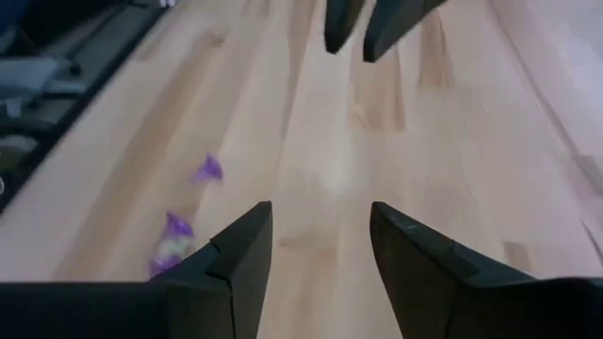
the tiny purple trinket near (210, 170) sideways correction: 0.073 m to the left.
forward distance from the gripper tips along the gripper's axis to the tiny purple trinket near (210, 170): 0.104 m.
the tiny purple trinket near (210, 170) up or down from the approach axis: Down.
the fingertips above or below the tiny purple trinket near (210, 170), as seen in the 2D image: Below.
